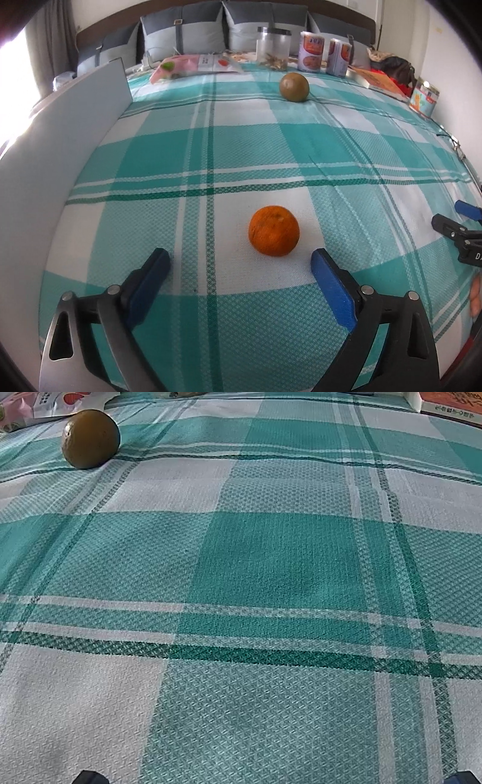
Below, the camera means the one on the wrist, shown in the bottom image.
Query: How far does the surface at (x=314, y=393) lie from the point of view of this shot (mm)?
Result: The surface at (x=314, y=393) sits about 414 mm away.
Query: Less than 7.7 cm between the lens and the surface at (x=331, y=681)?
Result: No
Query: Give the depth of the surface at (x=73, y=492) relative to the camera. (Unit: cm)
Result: Approximately 25.3 cm.
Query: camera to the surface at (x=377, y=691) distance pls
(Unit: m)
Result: Roughly 0.124 m from the viewpoint.
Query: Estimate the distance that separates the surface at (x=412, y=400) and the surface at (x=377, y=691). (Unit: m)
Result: About 0.414 m, straight-line.
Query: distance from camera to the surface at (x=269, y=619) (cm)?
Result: It's roughly 15.1 cm from the lens.
